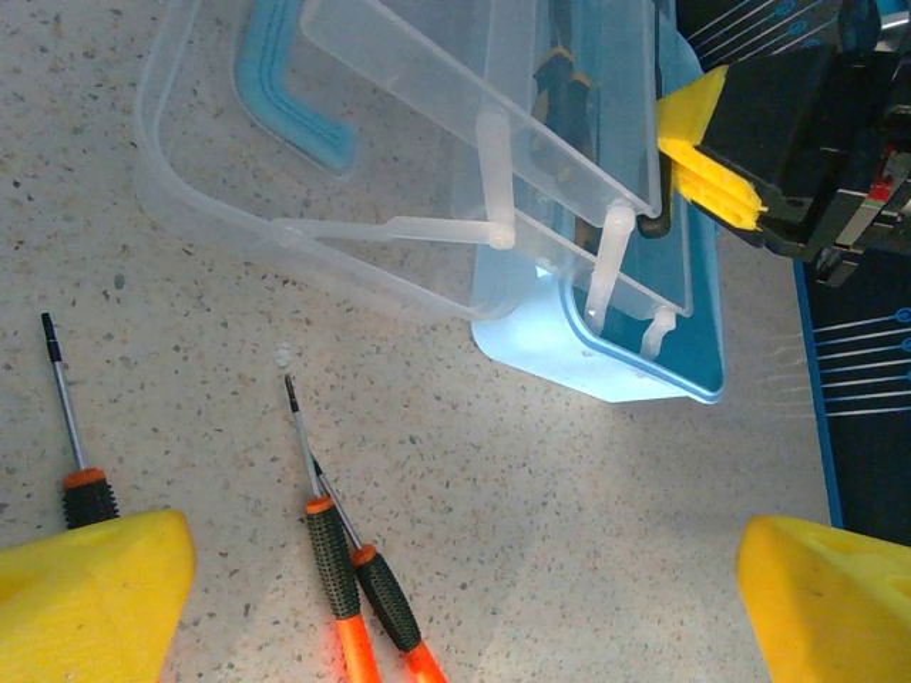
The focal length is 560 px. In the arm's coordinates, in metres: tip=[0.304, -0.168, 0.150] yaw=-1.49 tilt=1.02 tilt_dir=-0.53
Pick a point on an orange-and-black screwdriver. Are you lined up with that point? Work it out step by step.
Orange-and-black screwdriver: pixel (380, 586)
Spot straight below the gripper: (194, 524)
Error right in the picture ≈ 0.071 m
Error up in the picture ≈ -0.024 m
Picture right, in the arm's axes = (cos(yaw), sin(yaw)) = (cos(-1.49), sin(-1.49)) = (0.081, -0.997)
Picture up, in the arm's axes = (-sin(yaw), cos(yaw)) = (0.997, 0.081)
Move = error right * picture right + error up * picture up = 0.071 * (0.081, -0.997) + (-0.024) * (0.997, 0.081) = (-0.018, -0.073) m
New position = tip + move = (0.304, -0.168) + (-0.018, -0.073) = (0.286, -0.241) m
Distance to move = sqrt((-0.018)^2 + (-0.073)^2) = 0.075 m
Lined up (within 0.02 m)? 0.075 >= 0.02, so no
